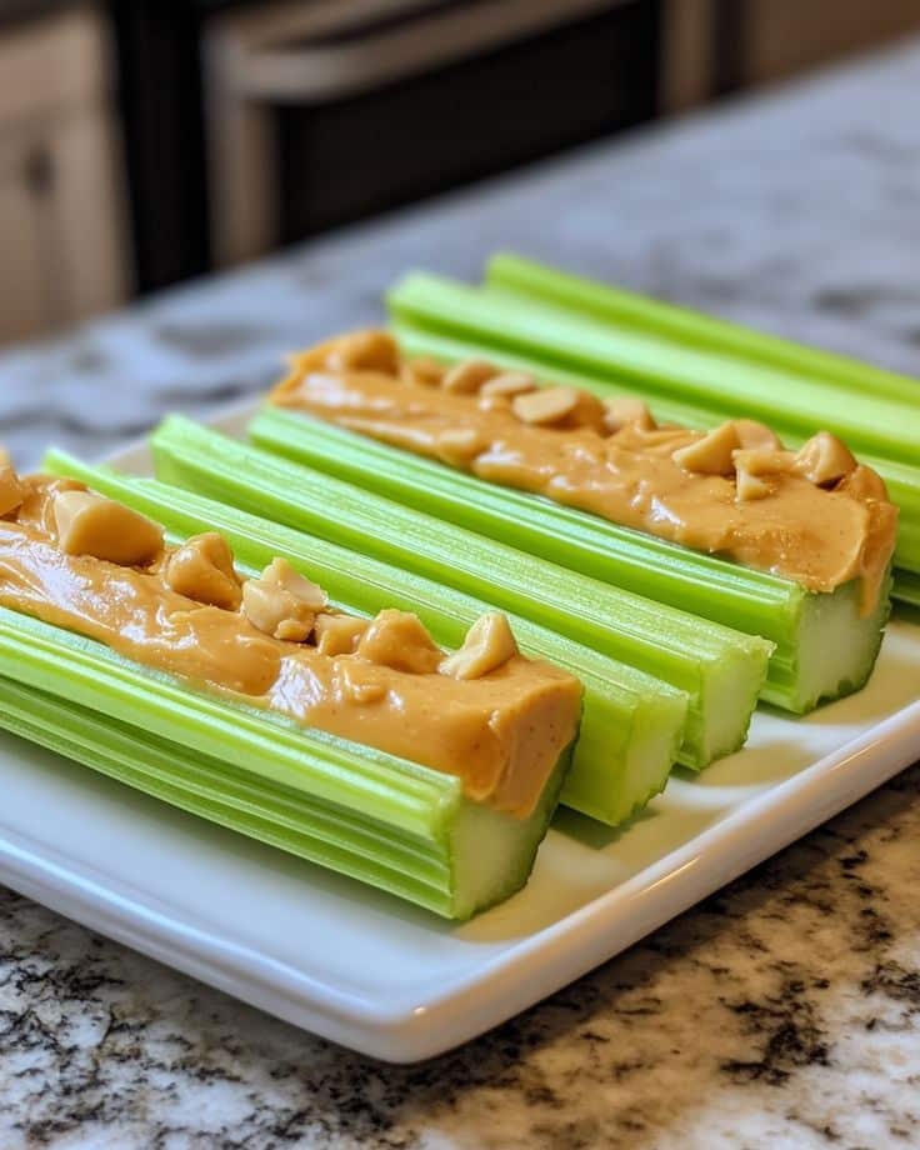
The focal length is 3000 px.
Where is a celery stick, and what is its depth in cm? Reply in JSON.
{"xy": [610, 556], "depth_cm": 38.6}
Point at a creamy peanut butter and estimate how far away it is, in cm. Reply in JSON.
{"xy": [615, 461], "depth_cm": 39.7}
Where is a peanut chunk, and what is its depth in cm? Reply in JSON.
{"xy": [104, 529], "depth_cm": 36.8}
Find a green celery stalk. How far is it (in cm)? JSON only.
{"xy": [369, 586], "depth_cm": 37.6}
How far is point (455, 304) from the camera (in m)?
0.471
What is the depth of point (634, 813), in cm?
35.2
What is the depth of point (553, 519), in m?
0.395
